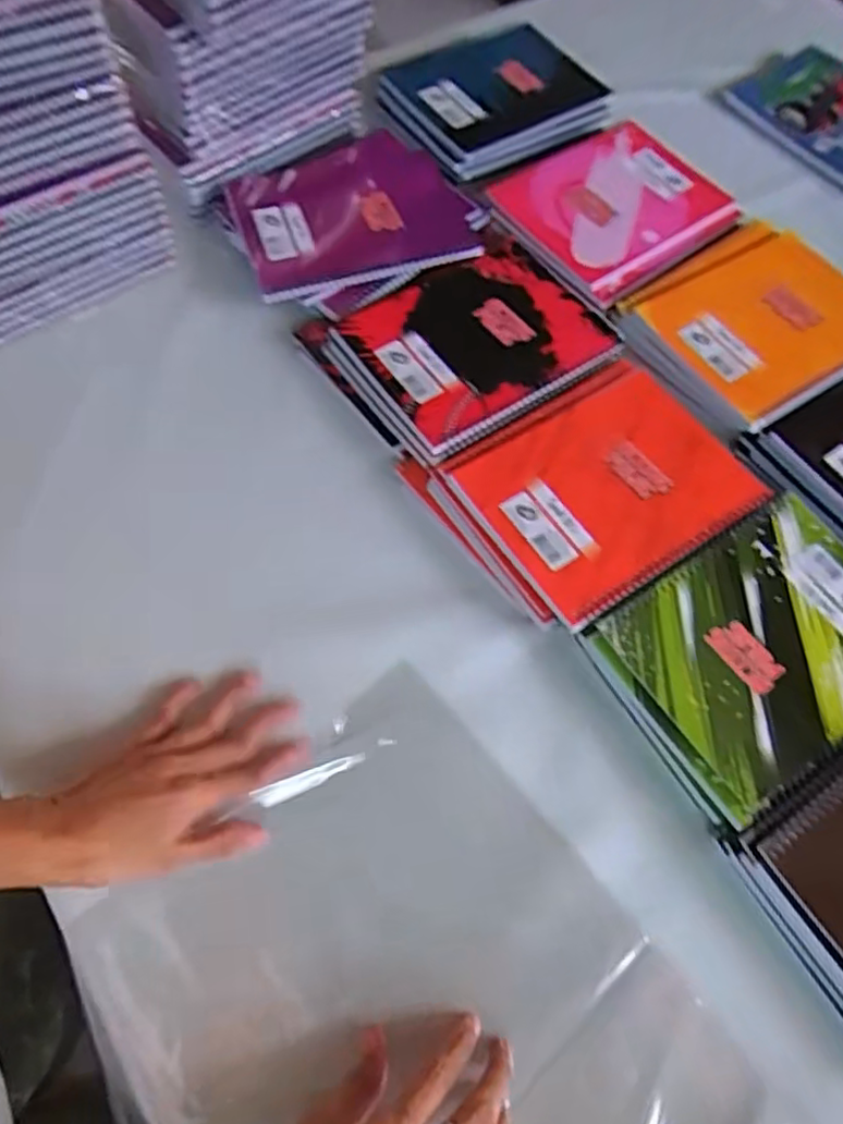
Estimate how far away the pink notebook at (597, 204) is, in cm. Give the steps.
Opposite edges: (485, 191), (740, 212)
True span ≈ 24.2 cm
Span in the image = √((740 - 485)² + (212 - 191)²) = 256 px
Focal length ≈ 710 px
Depth = focal length × true span / span in the image = 710 × 24.2 / 256 = 67.1 cm
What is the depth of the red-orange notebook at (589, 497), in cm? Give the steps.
Opposite edges: (506, 556), (701, 423)
True span ≈ 17.9 cm
Span in the image = √((701 - 506)² + (556 - 423)²) = 236 px
Depth = focal length × true span / span in the image = 710 × 17.9 / 236 = 53.9 cm
